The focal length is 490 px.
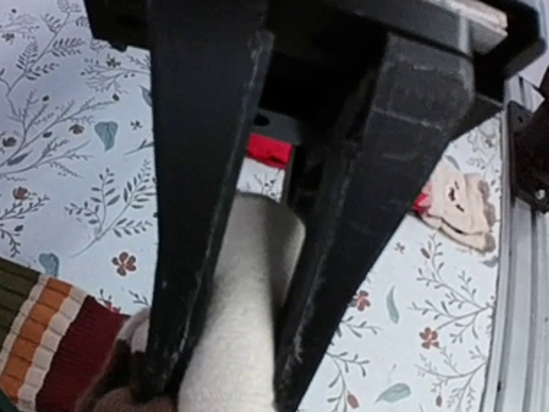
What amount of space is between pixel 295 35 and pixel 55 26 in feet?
1.471

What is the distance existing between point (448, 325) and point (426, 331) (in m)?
0.023

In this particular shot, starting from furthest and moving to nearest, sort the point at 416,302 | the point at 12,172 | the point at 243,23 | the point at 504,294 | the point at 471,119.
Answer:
the point at 504,294 > the point at 416,302 > the point at 12,172 > the point at 471,119 > the point at 243,23

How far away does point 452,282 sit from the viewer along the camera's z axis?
0.396 metres

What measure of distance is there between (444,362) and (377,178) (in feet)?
1.011

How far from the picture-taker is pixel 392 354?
13.17 inches

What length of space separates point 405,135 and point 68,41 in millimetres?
446

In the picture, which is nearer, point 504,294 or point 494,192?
point 504,294

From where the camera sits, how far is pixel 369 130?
81 millimetres

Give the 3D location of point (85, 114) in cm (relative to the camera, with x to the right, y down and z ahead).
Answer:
(-15.6, -7.6, 38.3)

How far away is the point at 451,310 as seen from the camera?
14.83 inches

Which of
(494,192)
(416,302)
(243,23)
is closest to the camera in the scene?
(243,23)

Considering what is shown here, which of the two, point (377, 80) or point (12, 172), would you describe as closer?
point (377, 80)

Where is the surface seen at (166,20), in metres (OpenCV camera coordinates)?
(-0.017, -0.030, 0.075)

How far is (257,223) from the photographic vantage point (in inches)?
3.88

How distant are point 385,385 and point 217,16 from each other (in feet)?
0.978

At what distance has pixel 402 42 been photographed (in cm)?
8.1

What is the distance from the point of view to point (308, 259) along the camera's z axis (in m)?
0.088

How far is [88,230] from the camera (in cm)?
31.9

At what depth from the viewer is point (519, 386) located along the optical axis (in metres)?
0.350

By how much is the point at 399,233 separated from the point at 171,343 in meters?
0.351

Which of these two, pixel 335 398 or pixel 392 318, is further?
pixel 392 318

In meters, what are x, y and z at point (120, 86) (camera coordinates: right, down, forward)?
(-0.137, -0.108, 0.418)
